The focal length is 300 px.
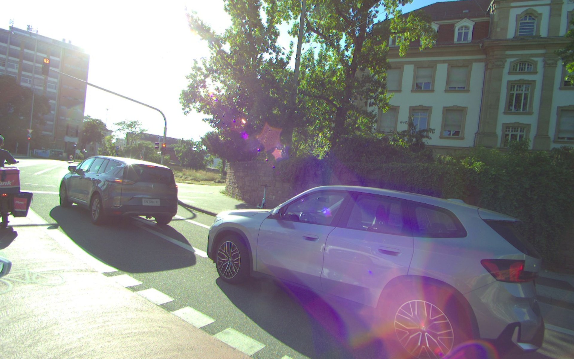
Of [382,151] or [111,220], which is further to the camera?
[382,151]

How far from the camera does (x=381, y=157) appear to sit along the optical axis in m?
11.1

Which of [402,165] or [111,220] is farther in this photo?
[402,165]

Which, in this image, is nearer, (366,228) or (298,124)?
(366,228)

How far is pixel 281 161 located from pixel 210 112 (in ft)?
23.8

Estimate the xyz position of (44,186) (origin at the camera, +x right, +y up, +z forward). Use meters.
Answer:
(-11.58, 0.06, 14.02)

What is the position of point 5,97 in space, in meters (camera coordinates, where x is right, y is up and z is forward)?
(-73.16, 22.32, 76.27)

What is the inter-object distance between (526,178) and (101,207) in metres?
10.9

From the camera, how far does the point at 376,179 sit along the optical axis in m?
10.7

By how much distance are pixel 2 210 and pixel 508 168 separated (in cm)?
1207

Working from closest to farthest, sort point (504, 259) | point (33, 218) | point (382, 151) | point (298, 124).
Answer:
1. point (504, 259)
2. point (33, 218)
3. point (382, 151)
4. point (298, 124)

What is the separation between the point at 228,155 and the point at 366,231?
1712cm

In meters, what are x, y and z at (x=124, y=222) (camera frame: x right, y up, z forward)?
(-4.44, -0.91, 8.02)

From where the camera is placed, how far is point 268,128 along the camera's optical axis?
55.1 ft

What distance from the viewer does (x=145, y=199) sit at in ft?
23.6

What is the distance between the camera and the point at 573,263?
7545 millimetres

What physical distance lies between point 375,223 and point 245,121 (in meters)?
16.6

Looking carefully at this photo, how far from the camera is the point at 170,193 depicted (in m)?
7.67

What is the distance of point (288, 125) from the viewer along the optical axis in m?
15.1

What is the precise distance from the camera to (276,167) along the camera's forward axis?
14.5m

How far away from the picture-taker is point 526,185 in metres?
7.81

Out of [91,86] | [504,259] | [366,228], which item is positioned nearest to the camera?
[504,259]

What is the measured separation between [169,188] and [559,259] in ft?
33.4
